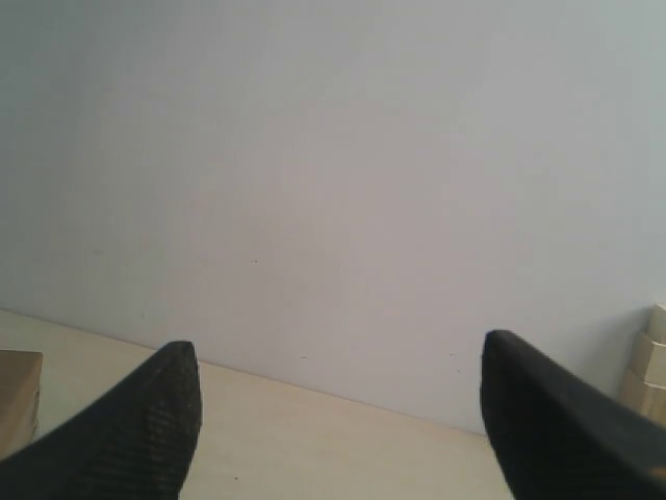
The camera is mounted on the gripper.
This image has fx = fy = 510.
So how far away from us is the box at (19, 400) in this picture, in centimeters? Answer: Looks like 39.4 cm.
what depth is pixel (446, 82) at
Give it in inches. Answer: That's 23.2 in.
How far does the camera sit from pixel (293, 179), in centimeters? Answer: Somewhere near 64.5 cm.
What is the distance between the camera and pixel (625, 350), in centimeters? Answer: It's roughly 60.5 cm from the lens.
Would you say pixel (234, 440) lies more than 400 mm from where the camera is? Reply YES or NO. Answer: YES
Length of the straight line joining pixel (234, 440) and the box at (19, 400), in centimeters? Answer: roughly 22.8 cm
